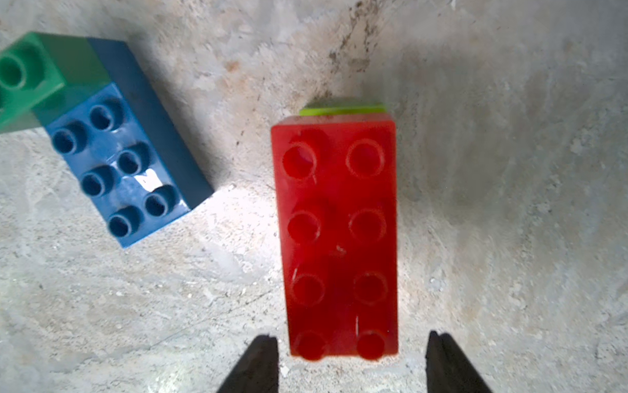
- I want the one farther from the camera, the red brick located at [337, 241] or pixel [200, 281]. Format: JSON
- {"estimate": "pixel [200, 281]"}
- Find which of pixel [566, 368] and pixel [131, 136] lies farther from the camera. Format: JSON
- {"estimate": "pixel [566, 368]"}
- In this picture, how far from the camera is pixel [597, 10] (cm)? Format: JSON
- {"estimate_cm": 10.7}
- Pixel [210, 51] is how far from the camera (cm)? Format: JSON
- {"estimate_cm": 12.8}
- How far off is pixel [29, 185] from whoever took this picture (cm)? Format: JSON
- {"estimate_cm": 15.3}
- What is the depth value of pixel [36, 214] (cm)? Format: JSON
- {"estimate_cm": 15.7}
